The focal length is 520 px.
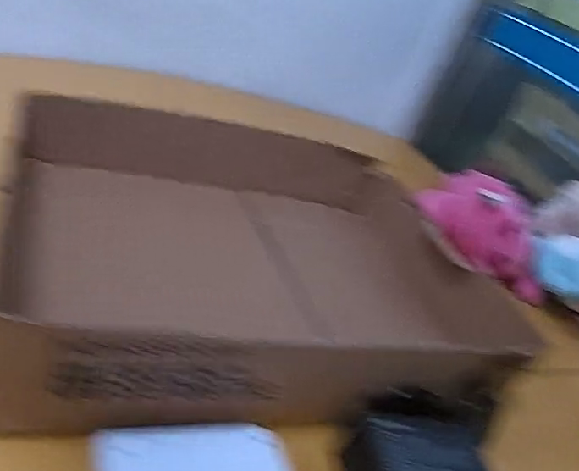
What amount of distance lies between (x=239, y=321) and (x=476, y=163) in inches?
38.73

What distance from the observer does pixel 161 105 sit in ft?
2.637

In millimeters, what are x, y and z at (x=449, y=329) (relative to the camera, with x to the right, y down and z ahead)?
(171, 94, 529)

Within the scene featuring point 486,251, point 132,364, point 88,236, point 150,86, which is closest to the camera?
point 132,364

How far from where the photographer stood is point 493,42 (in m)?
1.171

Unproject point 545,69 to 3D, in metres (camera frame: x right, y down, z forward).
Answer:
(0.571, -0.409, 1.049)

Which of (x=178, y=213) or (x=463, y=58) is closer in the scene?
(x=178, y=213)

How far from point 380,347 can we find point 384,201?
0.388m

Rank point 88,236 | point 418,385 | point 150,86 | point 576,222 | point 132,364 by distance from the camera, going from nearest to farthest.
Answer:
point 132,364, point 418,385, point 88,236, point 576,222, point 150,86

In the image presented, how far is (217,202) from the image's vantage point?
56.3 centimetres

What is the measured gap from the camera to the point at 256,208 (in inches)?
23.04

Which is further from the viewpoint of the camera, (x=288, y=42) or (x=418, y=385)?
(x=288, y=42)

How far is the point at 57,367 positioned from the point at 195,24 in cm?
88.8

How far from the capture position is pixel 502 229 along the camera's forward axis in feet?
2.265

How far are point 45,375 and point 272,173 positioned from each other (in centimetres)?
44.4

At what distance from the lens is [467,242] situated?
0.725m

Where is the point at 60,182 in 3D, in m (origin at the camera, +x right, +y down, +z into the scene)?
(-0.221, -0.061, 0.478)

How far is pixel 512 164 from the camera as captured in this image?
1.127 metres

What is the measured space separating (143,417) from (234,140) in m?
0.384

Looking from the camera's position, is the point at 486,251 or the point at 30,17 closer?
the point at 486,251

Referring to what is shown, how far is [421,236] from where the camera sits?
1.938ft

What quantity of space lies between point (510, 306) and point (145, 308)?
340 millimetres

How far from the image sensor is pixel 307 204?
656mm
